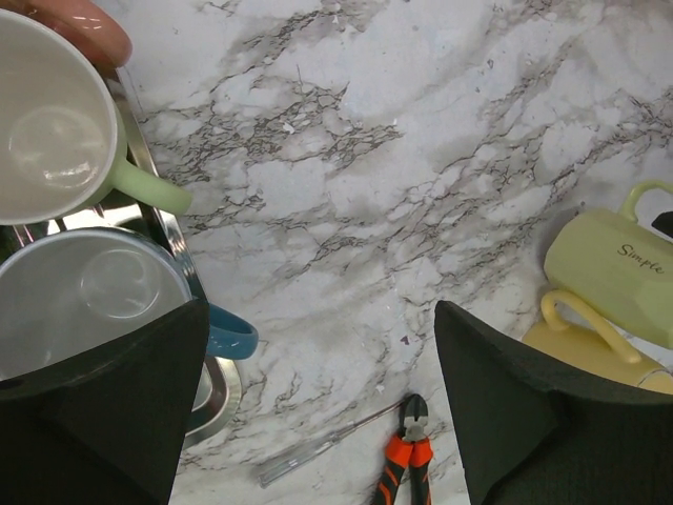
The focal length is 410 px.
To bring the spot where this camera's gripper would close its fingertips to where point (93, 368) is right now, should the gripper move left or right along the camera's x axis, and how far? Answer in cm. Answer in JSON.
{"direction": "left", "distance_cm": 4.5}

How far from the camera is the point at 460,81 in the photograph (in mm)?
339

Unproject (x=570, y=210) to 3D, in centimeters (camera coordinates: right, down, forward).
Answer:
(22.4, -4.5, 39.8)

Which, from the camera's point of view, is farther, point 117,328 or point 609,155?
point 609,155

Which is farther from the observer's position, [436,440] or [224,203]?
[436,440]

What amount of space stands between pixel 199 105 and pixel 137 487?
0.242m

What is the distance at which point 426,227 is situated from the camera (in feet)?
1.136

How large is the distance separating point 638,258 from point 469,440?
0.290 metres

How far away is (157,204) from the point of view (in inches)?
7.69

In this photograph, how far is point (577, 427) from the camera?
0.197ft

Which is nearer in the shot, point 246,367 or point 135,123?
point 135,123

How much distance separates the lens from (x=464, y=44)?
33.6 cm

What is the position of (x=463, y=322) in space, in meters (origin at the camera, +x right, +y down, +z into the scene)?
(0.035, 0.019, 0.118)

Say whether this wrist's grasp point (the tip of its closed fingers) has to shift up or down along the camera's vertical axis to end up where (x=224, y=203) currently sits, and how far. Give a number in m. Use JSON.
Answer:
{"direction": "up", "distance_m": 0.057}

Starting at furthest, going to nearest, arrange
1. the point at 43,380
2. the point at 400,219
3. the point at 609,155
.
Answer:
the point at 609,155 → the point at 400,219 → the point at 43,380

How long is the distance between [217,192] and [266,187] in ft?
0.114

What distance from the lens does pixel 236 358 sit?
0.719 ft

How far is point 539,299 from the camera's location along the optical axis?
40.0cm

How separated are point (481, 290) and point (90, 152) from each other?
32.2cm

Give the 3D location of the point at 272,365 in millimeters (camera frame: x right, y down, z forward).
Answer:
(-52, 83, 317)

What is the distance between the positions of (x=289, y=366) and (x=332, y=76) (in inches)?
8.74

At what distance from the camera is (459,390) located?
0.120m

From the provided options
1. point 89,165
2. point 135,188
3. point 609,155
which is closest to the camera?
point 135,188

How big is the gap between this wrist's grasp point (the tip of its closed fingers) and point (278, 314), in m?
0.170

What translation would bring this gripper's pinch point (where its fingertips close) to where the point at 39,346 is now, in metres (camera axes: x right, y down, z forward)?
(-0.131, 0.022, 0.037)

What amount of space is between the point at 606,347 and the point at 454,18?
29.6 centimetres

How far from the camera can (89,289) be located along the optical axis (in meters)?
0.264
